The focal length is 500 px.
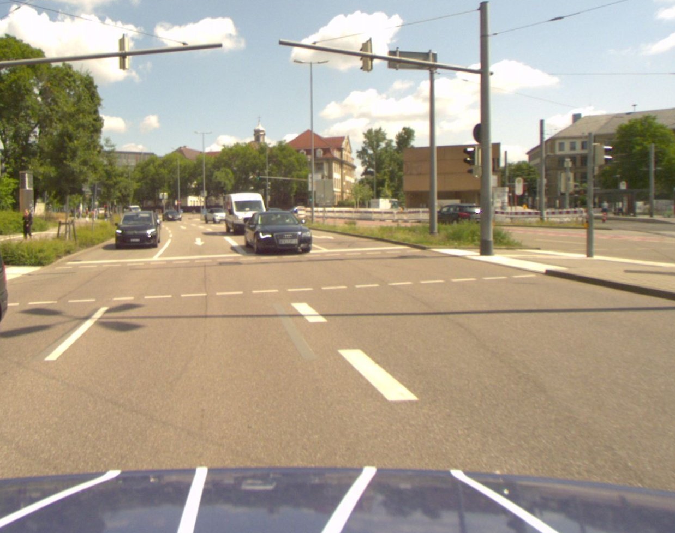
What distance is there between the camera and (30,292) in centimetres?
1000

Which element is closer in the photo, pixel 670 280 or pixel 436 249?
pixel 670 280

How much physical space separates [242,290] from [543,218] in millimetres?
32086

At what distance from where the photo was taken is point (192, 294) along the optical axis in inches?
395

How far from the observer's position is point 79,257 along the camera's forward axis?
16710 mm

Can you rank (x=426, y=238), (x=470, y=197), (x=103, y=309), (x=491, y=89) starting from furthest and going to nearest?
(x=470, y=197) → (x=426, y=238) → (x=491, y=89) → (x=103, y=309)

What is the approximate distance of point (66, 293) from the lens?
32.4ft

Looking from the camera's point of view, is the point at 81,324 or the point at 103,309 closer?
the point at 81,324

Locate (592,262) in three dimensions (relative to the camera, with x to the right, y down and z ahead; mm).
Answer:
(6637, -221, 16203)

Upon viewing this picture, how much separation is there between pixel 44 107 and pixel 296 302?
43.4 m

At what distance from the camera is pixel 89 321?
24.4ft

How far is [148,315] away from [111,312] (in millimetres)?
720

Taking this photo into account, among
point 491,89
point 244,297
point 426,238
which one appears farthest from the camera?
point 426,238

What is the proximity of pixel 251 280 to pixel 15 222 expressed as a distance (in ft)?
77.3

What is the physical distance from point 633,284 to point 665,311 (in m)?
1.98

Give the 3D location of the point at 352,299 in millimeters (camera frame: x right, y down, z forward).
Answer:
(156, 587, 9795)

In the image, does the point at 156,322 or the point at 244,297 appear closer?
the point at 156,322

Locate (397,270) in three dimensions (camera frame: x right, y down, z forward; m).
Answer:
(1.32, 0.08, 13.56)

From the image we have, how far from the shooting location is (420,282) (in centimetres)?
1174

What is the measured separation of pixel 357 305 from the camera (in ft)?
30.2

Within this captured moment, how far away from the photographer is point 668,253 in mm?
19333

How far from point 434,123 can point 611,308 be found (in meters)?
14.1

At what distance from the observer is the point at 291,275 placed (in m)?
12.6
